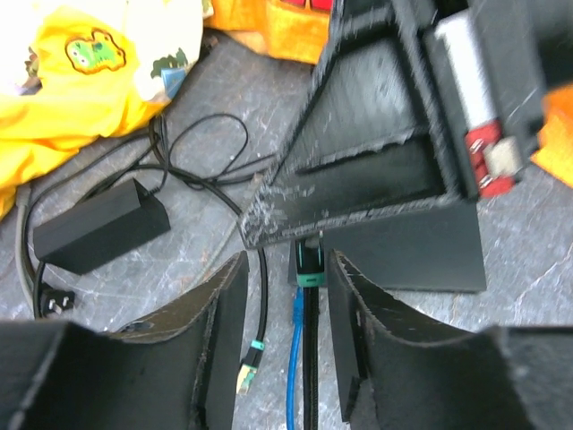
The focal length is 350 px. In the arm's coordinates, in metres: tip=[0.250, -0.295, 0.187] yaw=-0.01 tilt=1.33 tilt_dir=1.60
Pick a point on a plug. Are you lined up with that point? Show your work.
Plug: pixel (55, 300)
Going straight down, the gripper lands at: (287, 260)
Offset right in the image: about -0.255 m
Offset up in the image: about 0.024 m (measured in the arm's xy plane; from this camera angle, the point appears below the landing spot)
Image right, in the arm's axes = (cos(yaw), sin(yaw)) = (cos(-0.01), sin(-0.01)) = (1.000, -0.010)
Image up, in the arm's axes = (-sin(yaw), cos(yaw)) = (0.010, 1.000)
Move = offset right * image right + offset up * image up = -0.255 * (1.000, -0.010) + 0.024 * (0.010, 1.000) = (-0.255, 0.027) m
New position = tip + move = (0.250, -0.295) + (-0.255, 0.027) = (-0.005, -0.268) m
Distance to move = sqrt((-0.255)^2 + 0.027^2) = 0.256 m
Lined up (within 0.02 m)? 0.256 >= 0.02, so no
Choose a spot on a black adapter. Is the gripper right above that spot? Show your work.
Black adapter: pixel (124, 217)
Going straight down, the gripper lands at: (287, 260)
Offset right in the image: about -0.170 m
Offset up in the image: about 0.087 m
Image right, in the arm's axes = (cos(yaw), sin(yaw)) = (cos(-0.01), sin(-0.01)) = (1.000, -0.010)
Image up, in the arm's axes = (-sin(yaw), cos(yaw)) = (0.010, 1.000)
Move = offset right * image right + offset up * image up = -0.170 * (1.000, -0.010) + 0.087 * (0.010, 1.000) = (-0.169, 0.089) m
New position = tip + move = (0.250, -0.295) + (-0.169, 0.089) = (0.081, -0.206) m
Distance to move = sqrt((-0.169)^2 + 0.089^2) = 0.191 m
Lined up (within 0.02 m)? 0.191 >= 0.02, so no
